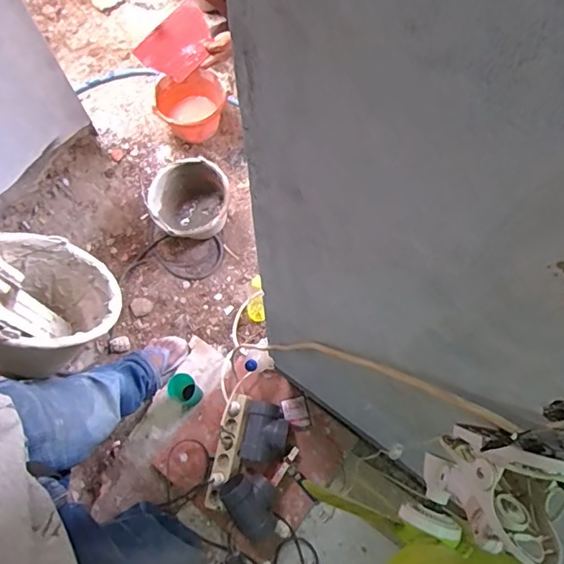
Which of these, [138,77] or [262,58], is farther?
[138,77]

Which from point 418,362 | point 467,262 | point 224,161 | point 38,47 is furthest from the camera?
point 224,161

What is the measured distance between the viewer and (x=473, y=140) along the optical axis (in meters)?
0.211

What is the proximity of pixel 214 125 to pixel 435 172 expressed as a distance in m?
1.362

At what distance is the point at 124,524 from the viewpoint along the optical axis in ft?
2.629

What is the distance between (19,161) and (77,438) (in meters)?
0.870

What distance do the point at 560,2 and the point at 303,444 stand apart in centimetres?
120.4

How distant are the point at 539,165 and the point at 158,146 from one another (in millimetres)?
1534

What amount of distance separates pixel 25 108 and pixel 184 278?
2.028 feet

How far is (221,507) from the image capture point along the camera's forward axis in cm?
116.6

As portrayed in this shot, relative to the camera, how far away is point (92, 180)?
153.1 cm

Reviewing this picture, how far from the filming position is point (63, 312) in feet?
3.083

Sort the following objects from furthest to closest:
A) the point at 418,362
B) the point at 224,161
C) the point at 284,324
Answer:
1. the point at 224,161
2. the point at 284,324
3. the point at 418,362

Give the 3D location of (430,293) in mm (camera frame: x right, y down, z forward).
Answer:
(109, 8, 352)

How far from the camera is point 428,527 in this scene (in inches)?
21.27

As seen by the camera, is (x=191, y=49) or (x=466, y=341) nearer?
(x=466, y=341)

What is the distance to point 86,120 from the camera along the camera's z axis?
138.1cm

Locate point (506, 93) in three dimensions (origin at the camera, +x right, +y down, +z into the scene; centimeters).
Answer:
(8.6, -7.2, 18.2)

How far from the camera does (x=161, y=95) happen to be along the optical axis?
1.529 meters

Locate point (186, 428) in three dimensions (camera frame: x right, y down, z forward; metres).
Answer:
(-0.257, 0.392, 1.279)

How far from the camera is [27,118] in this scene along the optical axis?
1237mm

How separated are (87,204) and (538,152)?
1.538 metres

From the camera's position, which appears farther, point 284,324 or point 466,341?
point 284,324
